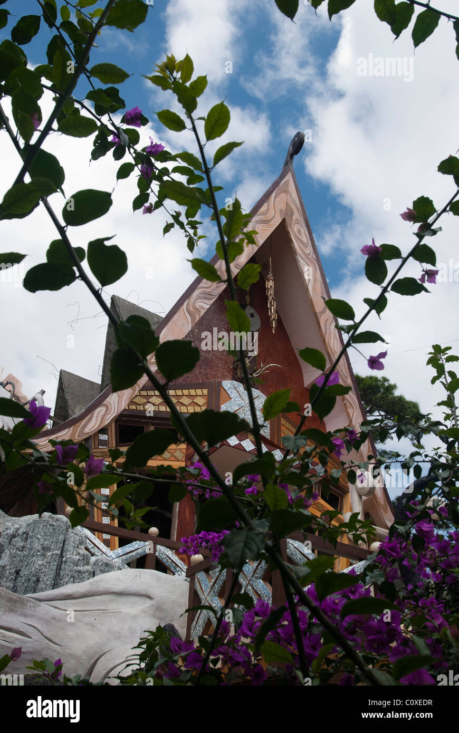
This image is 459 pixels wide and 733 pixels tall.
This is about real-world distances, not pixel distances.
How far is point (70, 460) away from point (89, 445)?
140 inches

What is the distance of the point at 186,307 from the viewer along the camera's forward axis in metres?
4.98

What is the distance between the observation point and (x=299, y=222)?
19.8ft

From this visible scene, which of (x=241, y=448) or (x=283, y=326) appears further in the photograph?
(x=283, y=326)

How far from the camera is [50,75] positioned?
3.18 feet

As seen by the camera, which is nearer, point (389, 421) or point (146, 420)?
point (389, 421)

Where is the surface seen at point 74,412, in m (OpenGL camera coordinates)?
(-1.69, -0.50, -6.14)

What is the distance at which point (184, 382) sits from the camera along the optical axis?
5066 millimetres

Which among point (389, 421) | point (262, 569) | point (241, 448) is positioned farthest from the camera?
point (241, 448)

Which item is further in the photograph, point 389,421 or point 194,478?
point 389,421

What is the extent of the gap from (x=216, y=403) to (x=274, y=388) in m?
1.30

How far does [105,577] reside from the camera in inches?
147

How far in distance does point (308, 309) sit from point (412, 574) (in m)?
3.75

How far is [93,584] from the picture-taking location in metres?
3.65

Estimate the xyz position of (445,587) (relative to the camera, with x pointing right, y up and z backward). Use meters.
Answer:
(0.61, -0.62, -1.59)

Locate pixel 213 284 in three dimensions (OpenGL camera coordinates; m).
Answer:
(-0.15, 0.77, -5.24)

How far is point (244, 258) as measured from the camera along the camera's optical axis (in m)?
5.25

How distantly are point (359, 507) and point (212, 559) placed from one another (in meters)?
3.70

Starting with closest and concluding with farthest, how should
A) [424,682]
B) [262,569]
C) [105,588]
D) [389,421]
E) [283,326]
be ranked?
[424,682]
[389,421]
[262,569]
[105,588]
[283,326]

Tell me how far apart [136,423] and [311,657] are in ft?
13.5

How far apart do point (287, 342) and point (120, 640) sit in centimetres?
386

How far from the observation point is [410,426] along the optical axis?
1.77 m

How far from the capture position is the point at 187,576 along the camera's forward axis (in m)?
3.04
